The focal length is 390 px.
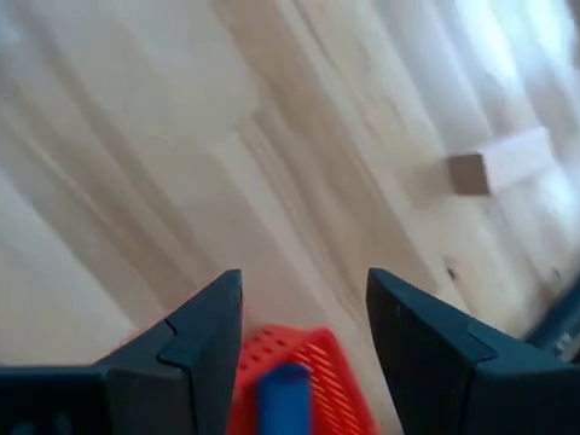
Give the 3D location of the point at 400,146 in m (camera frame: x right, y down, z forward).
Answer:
(0.072, -0.046, 0.260)

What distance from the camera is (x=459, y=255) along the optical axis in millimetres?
286

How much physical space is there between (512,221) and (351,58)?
0.178 m

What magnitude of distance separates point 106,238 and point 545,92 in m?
0.330

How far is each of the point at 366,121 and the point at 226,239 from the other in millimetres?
115

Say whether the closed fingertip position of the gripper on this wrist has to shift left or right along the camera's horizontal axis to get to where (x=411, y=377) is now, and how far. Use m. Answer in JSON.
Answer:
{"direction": "right", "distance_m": 0.019}

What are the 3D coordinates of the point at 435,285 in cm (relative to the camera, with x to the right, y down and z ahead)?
(10.2, 4.8, 27.9)

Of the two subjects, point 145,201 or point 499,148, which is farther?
point 499,148

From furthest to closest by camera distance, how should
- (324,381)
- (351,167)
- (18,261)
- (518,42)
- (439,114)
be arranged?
(518,42), (439,114), (351,167), (324,381), (18,261)

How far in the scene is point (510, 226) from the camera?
0.998 ft

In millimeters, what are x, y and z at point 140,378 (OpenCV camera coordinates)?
(-17, 18, 43)

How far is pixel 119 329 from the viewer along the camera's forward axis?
198mm

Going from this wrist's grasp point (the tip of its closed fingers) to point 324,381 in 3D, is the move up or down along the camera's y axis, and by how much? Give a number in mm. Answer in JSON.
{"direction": "down", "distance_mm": 69}

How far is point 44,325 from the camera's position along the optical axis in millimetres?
184

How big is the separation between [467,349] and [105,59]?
199 millimetres

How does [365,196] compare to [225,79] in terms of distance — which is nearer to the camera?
[225,79]

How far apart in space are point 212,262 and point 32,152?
103mm

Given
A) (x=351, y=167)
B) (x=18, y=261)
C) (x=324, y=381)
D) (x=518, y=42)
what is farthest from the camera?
(x=518, y=42)

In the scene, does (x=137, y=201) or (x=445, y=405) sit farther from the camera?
(x=137, y=201)

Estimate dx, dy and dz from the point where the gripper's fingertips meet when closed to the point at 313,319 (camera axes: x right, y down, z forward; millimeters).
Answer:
(9, 44, 133)

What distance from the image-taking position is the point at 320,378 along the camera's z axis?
215 millimetres

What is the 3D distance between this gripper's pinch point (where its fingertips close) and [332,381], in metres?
0.113

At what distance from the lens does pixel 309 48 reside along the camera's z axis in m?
0.231

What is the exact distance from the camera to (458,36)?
27.4cm

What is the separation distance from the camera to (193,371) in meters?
0.061

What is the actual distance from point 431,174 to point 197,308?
0.229m

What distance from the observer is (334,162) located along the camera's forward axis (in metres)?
0.241
